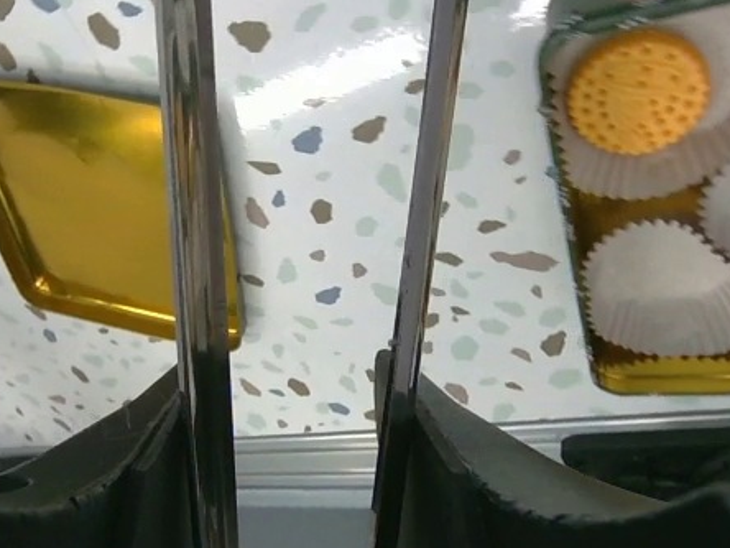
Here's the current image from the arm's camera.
Input: Which side of the orange cookie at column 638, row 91 is its near side to the gripper, left or right, as the camera sees it?
Output: Left
Input: Suppose you stand behind the camera facing the same way. Which shoulder, right or left, is the orange cookie closer to?
Output: Right
Input: If the square gold tin lid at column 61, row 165 were put where the orange cookie is and the orange cookie where the square gold tin lid is, would the orange cookie be moving away from the camera?
Output: Yes
